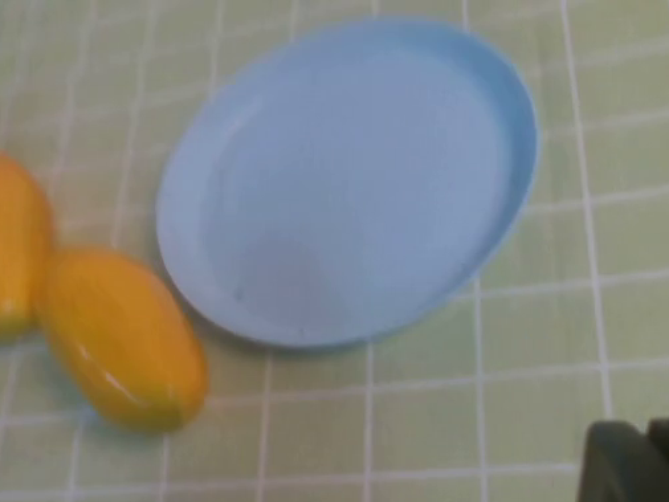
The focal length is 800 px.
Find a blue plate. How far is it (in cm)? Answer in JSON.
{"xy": [350, 172], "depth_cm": 40.2}
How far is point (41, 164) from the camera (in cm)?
48.0
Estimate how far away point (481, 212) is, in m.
0.368
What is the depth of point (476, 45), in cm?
39.0
